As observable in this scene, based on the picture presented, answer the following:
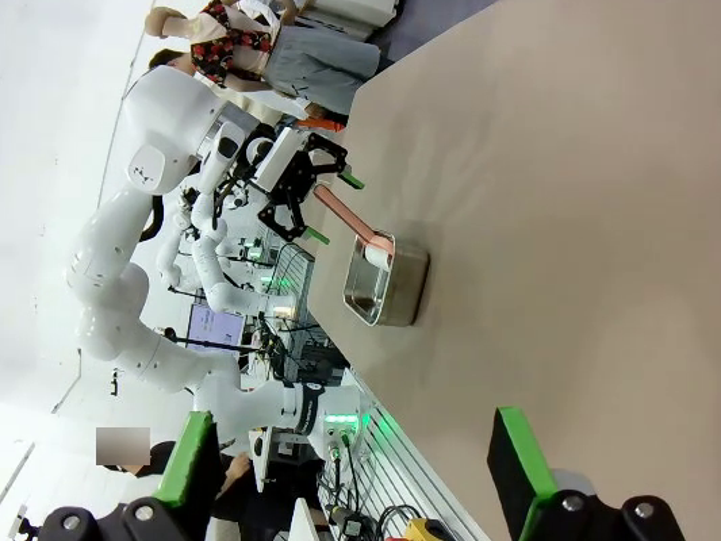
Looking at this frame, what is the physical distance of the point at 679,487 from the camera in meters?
0.241

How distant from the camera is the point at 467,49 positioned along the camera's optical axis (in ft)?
2.151

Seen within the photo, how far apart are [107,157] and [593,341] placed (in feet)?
15.027

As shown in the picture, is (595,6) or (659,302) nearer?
(659,302)

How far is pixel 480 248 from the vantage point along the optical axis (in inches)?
21.11

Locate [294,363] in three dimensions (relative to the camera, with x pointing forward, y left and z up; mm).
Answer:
(2193, 303, -420)

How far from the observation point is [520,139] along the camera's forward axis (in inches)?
19.60

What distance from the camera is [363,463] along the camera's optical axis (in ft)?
3.552

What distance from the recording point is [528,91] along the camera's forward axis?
495 millimetres

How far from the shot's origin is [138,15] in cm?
408.3

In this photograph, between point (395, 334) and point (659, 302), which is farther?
point (395, 334)

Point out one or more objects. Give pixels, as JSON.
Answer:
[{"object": "pan", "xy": [383, 284]}]

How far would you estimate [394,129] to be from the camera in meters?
0.891

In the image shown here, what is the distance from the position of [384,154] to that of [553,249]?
551 millimetres

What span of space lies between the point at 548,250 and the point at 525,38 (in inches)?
10.72

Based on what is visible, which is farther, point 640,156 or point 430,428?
point 430,428

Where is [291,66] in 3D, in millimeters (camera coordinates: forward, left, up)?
(2222, 333, 987)

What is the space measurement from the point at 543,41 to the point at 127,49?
473.7 cm
